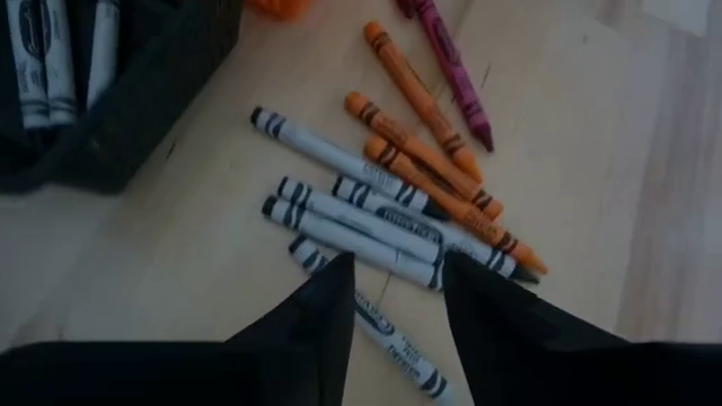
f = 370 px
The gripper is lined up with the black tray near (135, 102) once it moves eight centimetres to the left and five centimetres up.
